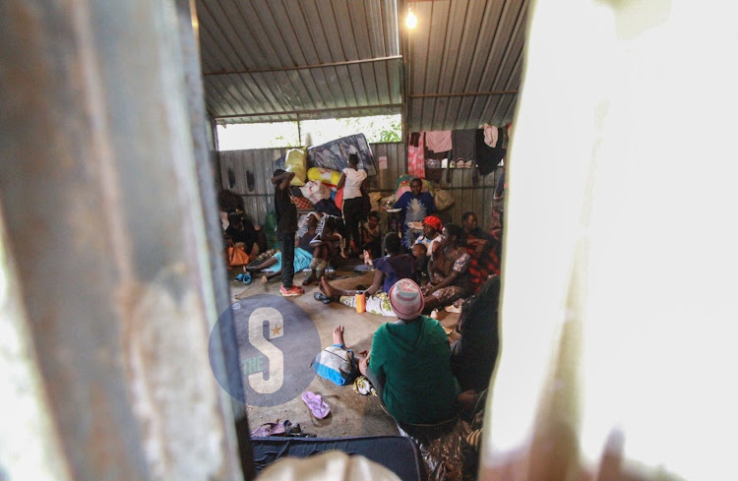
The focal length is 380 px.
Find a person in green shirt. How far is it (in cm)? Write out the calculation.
Location: (412, 362)
Opposite edges: (397, 281), (423, 423)
Apparent size = sqrt((423 - 397)^2 + (423 - 281)^2) = 144 px
Actual size ≈ 75.1 cm
Depth = focal length * actual size / apparent size = 380 * 75.1 / 144 = 198.2 cm
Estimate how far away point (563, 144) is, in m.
1.072
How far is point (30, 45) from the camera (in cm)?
87.6
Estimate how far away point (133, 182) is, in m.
0.914
